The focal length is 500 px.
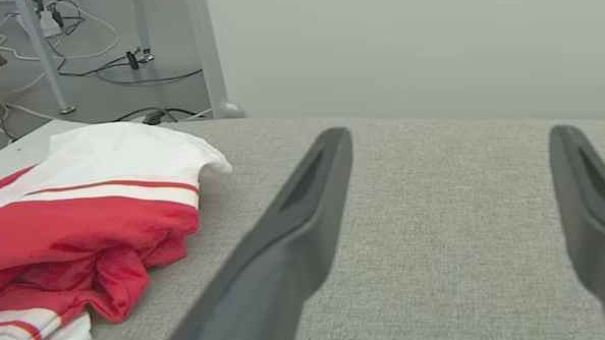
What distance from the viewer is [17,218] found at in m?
0.31

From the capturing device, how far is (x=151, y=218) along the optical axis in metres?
0.32

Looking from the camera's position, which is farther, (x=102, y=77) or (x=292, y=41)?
(x=102, y=77)

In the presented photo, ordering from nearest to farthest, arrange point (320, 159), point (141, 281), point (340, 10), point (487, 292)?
1. point (320, 159)
2. point (487, 292)
3. point (141, 281)
4. point (340, 10)

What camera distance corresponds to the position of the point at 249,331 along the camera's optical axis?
0.232 ft

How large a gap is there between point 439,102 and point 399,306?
477 mm

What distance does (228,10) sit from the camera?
72.2 centimetres

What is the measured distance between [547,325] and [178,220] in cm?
22.3

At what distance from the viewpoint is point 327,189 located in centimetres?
8.8

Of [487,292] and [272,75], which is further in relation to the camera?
[272,75]

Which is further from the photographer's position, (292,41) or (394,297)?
(292,41)

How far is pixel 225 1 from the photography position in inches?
28.08

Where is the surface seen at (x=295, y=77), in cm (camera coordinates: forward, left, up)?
(75.5, 1.0, 13.8)

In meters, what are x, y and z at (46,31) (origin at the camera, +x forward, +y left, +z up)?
(1.968, 0.894, 0.503)

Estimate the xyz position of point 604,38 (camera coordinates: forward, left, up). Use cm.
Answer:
(57.6, -39.5, 17.3)

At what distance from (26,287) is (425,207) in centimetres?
23.6

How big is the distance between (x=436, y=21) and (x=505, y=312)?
46.7 centimetres

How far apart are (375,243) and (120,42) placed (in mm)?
1765

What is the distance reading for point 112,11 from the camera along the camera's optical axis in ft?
7.21

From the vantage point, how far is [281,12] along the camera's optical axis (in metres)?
0.70

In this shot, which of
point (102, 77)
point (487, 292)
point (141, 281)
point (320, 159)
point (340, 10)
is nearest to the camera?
point (320, 159)

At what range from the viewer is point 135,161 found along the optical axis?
35.5 cm

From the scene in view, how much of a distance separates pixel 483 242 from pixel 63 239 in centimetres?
23.5
